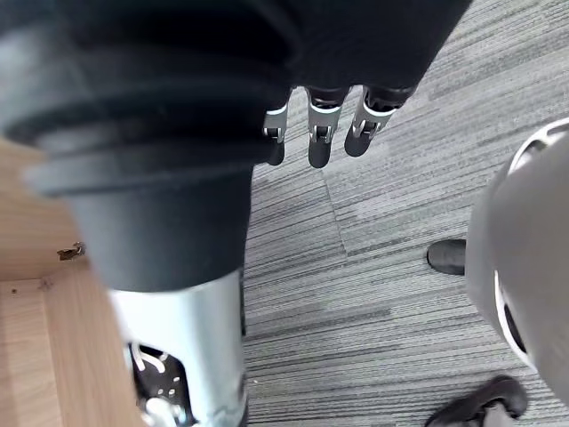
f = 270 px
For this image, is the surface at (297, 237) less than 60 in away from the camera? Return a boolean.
True
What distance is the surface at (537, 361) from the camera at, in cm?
15.8 cm
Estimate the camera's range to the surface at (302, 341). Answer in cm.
61.2 cm
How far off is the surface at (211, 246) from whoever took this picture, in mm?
48 mm
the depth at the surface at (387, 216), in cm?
55.4 cm
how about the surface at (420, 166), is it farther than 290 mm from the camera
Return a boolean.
True
